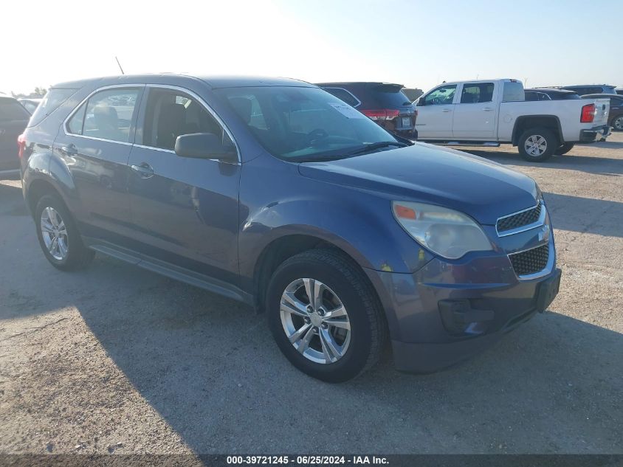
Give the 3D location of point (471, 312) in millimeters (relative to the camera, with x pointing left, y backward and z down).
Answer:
(-834, -2627, 412)

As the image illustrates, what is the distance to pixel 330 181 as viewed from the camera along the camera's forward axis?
2918 mm

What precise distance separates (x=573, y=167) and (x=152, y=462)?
36.9 ft

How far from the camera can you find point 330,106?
4.18 m

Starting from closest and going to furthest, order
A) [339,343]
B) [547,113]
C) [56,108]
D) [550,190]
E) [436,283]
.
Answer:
[436,283] < [339,343] < [56,108] < [550,190] < [547,113]

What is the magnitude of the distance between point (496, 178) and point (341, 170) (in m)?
0.99

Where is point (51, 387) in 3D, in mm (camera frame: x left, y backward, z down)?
(1622, -3138, 962)

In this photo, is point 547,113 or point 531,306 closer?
point 531,306

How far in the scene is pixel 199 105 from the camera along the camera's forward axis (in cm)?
363

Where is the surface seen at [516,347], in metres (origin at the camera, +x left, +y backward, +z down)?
(-1.41, -3.46, 0.79)

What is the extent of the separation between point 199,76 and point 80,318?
2.16 meters

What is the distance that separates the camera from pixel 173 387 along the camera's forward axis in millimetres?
3103

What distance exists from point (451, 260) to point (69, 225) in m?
3.73

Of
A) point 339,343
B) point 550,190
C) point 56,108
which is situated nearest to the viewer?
point 339,343

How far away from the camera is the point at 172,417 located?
2.83 m

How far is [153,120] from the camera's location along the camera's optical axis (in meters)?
3.92

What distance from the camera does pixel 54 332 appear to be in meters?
3.86

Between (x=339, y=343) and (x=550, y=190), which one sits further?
(x=550, y=190)

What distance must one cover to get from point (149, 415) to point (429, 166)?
7.43 ft

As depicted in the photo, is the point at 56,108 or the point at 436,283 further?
the point at 56,108

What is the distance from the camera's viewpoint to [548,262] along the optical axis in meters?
3.08

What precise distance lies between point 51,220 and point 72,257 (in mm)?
461

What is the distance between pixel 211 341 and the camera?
12.0ft
